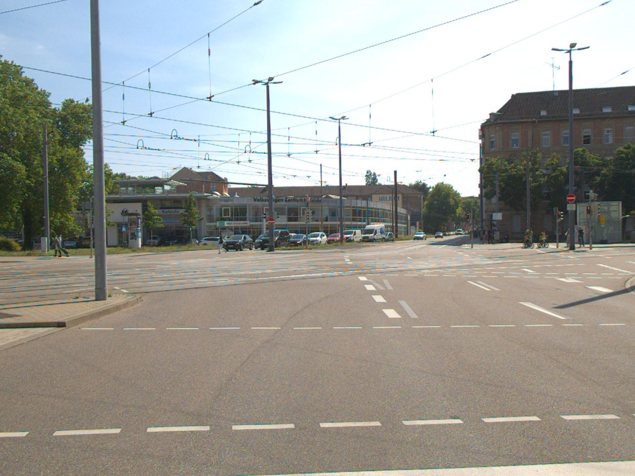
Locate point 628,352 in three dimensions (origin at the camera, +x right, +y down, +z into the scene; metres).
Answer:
(4.16, 1.46, 8.79)

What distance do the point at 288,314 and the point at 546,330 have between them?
4.88 metres

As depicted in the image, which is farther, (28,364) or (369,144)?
(369,144)

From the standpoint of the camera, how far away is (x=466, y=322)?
39.1 feet

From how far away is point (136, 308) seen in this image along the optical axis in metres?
13.8

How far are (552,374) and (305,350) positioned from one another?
3191 millimetres

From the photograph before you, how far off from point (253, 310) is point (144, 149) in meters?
18.5

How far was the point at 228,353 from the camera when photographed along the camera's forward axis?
8.68 m

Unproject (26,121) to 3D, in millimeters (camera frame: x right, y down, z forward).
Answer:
(-29044, -11131, 66228)

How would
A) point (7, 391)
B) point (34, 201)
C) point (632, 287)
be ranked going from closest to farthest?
point (7, 391) → point (632, 287) → point (34, 201)

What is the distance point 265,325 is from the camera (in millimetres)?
11469

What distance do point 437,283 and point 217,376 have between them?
45.2ft

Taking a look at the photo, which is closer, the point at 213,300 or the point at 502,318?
the point at 502,318

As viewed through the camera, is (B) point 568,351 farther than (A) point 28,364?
Yes

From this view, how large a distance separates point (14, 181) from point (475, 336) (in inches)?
2452

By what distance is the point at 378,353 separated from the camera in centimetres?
876

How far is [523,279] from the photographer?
72.3 ft

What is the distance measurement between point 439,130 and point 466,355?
2153cm

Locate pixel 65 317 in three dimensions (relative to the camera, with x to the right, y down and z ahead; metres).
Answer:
(-4.32, 1.30, 11.36)

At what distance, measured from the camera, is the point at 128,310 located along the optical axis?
13.4 meters

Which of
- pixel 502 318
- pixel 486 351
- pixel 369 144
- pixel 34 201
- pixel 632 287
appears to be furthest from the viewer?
pixel 34 201

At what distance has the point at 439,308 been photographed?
14.2m

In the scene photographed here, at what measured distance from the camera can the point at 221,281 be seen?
21071mm
